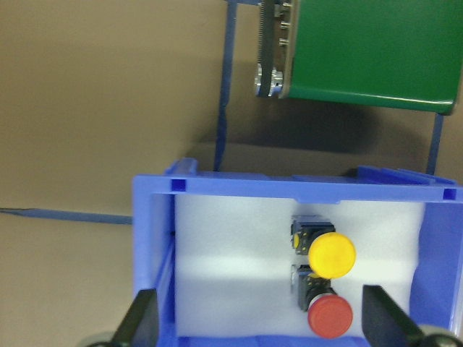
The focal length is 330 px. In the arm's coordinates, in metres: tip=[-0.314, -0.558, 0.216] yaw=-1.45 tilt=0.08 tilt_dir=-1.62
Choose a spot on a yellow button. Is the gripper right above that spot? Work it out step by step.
Yellow button: pixel (331, 254)
Spot straight below the gripper: (231, 212)
Error right in the image ≈ 0.074 m
Error up in the image ≈ -0.019 m
Image right, in the arm's axes = (cos(yaw), sin(yaw)) = (cos(-1.45), sin(-1.45)) = (0.121, -0.993)
Image up, in the arm's axes = (-sin(yaw), cos(yaw)) = (0.993, 0.121)
Move = error right × image right + error up × image up = 0.074 × (0.121, -0.993) + (-0.019) × (0.993, 0.121) = (-0.010, -0.076) m
Target = tip + move = (-0.314, -0.558) + (-0.010, -0.076) = (-0.324, -0.634) m
Length of the move = √((-0.010)² + (-0.076)²) = 0.077 m
Lined up (within 0.02 m)? 0.077 ≥ 0.02, so no
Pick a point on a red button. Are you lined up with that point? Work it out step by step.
Red button: pixel (330, 315)
Spot straight below the gripper: (231, 212)
Error right in the image ≈ 0.074 m
Error up in the image ≈ -0.071 m
Image right, in the arm's axes = (cos(yaw), sin(yaw)) = (cos(-1.45), sin(-1.45)) = (0.121, -0.993)
Image up, in the arm's axes = (-sin(yaw), cos(yaw)) = (0.993, 0.121)
Move = error right × image right + error up × image up = 0.074 × (0.121, -0.993) + (-0.071) × (0.993, 0.121) = (-0.062, -0.082) m
Target = tip + move = (-0.314, -0.558) + (-0.062, -0.082) = (-0.376, -0.640) m
Length of the move = √((-0.062)² + (-0.082)²) = 0.103 m
Lined up (within 0.02 m)? 0.103 ≥ 0.02, so no
